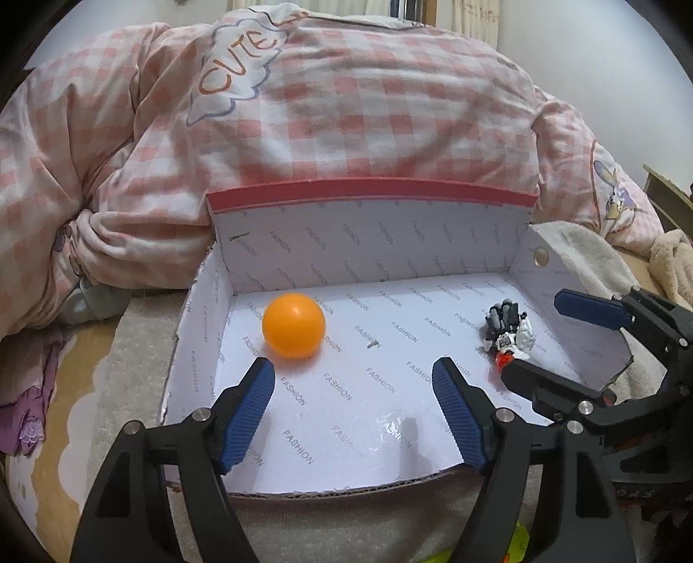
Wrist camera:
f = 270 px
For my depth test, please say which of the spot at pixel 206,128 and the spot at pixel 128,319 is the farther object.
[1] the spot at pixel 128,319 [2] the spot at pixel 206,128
1
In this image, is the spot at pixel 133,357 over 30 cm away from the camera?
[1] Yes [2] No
2
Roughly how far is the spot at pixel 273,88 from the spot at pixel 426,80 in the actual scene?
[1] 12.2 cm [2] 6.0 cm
1
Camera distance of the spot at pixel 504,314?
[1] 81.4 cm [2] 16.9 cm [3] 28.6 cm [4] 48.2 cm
2
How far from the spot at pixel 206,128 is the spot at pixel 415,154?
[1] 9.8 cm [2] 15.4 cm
2
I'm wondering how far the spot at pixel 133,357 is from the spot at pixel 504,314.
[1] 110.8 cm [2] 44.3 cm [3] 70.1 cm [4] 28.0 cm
4
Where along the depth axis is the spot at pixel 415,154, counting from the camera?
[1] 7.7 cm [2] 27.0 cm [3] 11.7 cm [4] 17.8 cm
4
